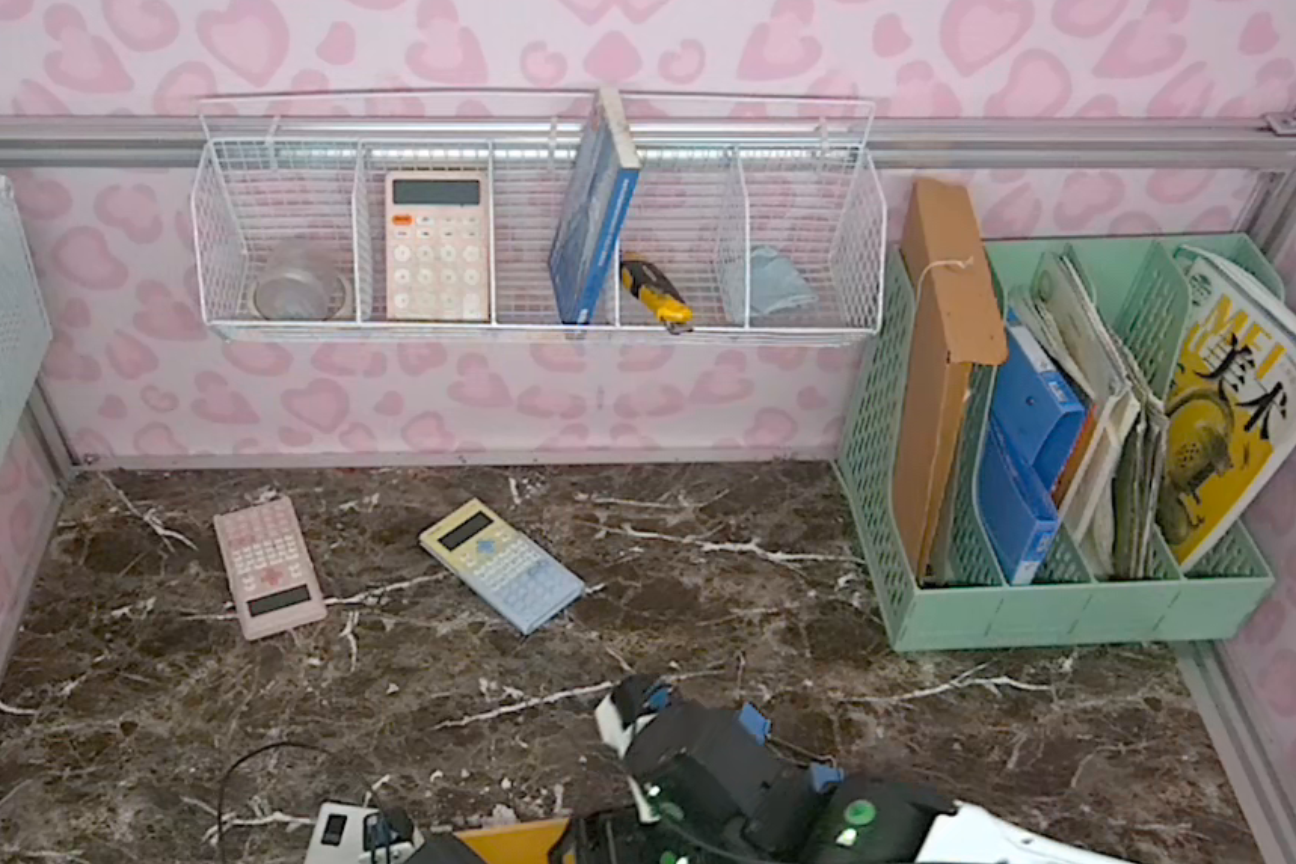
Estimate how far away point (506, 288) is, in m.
1.010
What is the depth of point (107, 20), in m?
0.911
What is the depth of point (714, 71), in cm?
95.4
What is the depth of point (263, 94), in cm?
95.7
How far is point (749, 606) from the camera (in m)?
1.108
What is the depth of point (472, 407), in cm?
122.8
